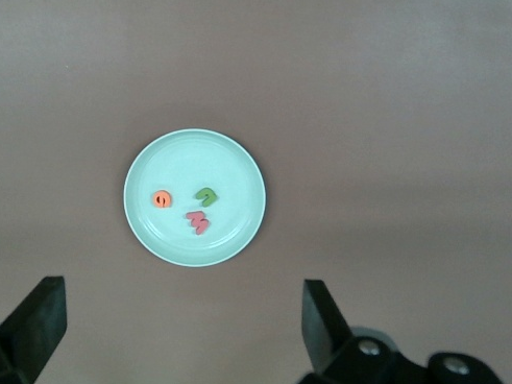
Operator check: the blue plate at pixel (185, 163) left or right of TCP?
Left
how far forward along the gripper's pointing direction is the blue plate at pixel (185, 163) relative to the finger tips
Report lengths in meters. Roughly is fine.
0.41 meters
